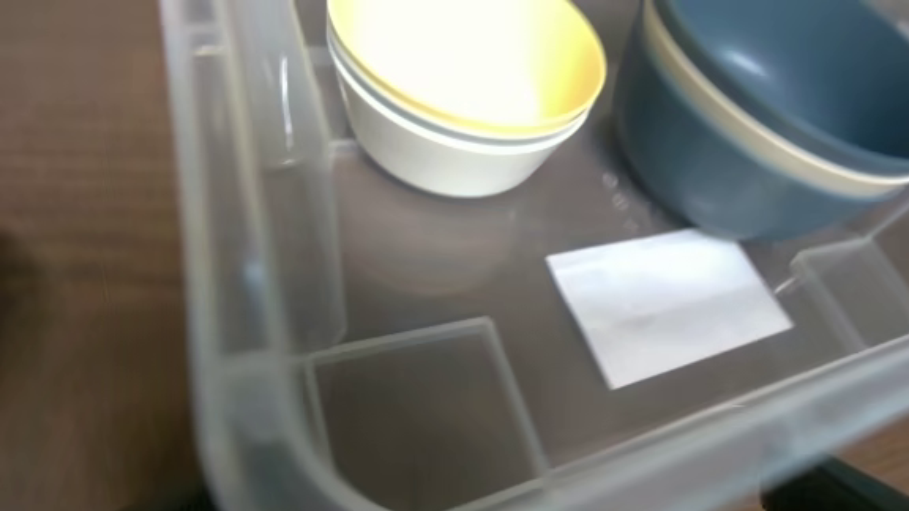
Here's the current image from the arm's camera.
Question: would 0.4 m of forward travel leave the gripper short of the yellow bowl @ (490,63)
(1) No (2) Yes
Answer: 1

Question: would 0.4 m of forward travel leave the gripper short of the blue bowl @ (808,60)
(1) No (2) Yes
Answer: 1

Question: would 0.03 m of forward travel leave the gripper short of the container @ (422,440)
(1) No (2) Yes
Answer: 2

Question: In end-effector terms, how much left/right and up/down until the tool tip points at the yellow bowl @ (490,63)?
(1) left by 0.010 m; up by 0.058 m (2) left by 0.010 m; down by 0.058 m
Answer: 1

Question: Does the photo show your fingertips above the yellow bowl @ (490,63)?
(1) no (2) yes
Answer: 1

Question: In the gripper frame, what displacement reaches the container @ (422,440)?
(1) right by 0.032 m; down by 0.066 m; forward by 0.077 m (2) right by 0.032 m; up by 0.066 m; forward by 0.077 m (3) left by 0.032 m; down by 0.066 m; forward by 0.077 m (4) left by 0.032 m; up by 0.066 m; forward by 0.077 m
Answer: 3

